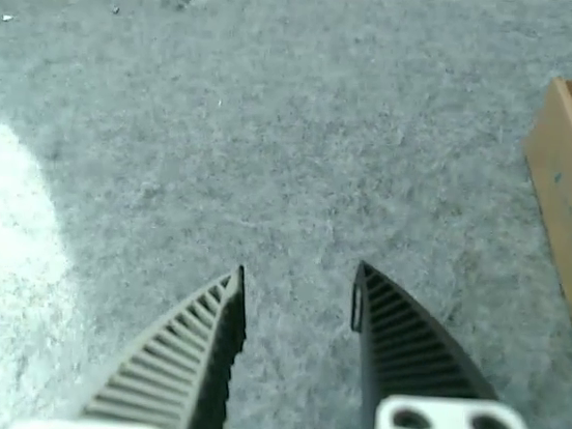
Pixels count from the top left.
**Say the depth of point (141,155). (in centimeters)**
25.8

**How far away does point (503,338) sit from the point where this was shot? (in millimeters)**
187

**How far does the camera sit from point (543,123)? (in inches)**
9.0

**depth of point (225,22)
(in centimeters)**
33.9

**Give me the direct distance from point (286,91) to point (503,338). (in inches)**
7.0

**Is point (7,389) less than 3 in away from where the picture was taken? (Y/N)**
N

